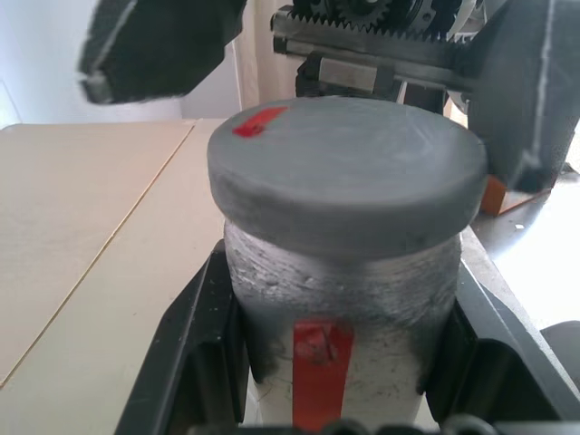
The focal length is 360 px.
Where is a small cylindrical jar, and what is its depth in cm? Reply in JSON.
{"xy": [347, 233], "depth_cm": 5.1}
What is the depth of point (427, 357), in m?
0.065
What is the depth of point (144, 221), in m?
0.411
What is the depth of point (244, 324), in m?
0.069
